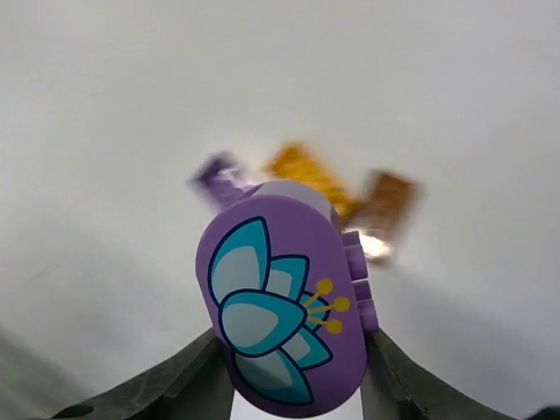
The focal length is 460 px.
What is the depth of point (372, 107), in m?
0.325
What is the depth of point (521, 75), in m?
0.304
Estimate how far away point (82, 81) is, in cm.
37.9
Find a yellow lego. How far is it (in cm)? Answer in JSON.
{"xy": [293, 162], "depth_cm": 32.0}
